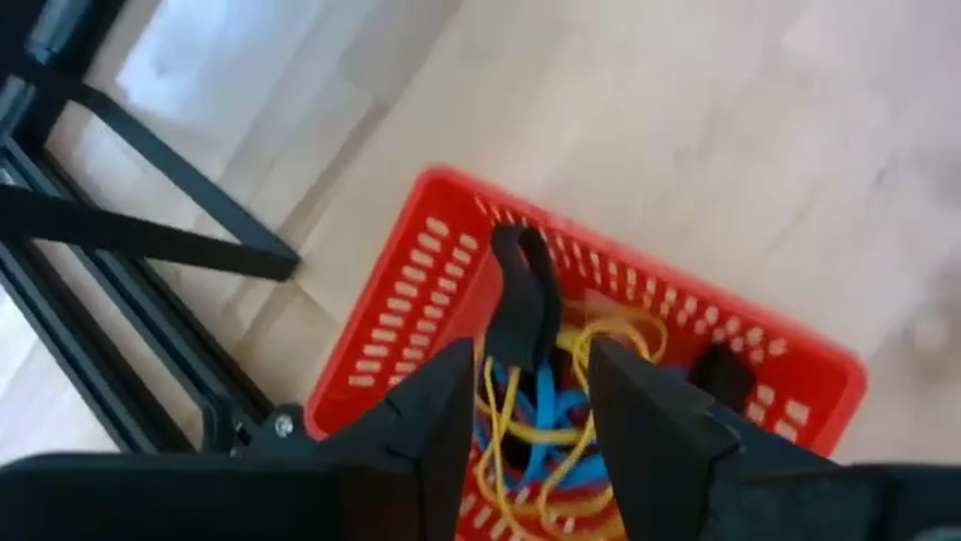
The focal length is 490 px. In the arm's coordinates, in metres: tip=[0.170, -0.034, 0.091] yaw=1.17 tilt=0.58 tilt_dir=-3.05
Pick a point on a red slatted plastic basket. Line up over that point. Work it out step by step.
Red slatted plastic basket: pixel (406, 286)
Where the gripper would land: (572, 355)
Gap right in the picture ≈ -0.065 m
Gap up in the picture ≈ 0.028 m
Picture right, in the arm's axes = (cos(yaw), sin(yaw)) = (cos(1.17), sin(1.17)) = (0.390, 0.921)
Picture up, in the arm's axes = (-sin(yaw), cos(yaw)) = (-0.921, 0.390)
Move = gap right × picture right + gap up × picture up = -0.065 × (0.390, 0.921) + 0.028 × (-0.921, 0.390) = (-0.051, -0.049) m
Target = tip + move = (0.170, -0.034) + (-0.051, -0.049) = (0.119, -0.083) m
Length of the move = √((-0.051)² + (-0.049)²) = 0.071 m
Lined up before the move (within 0.02 m)? 0.071 ≥ 0.02, so no
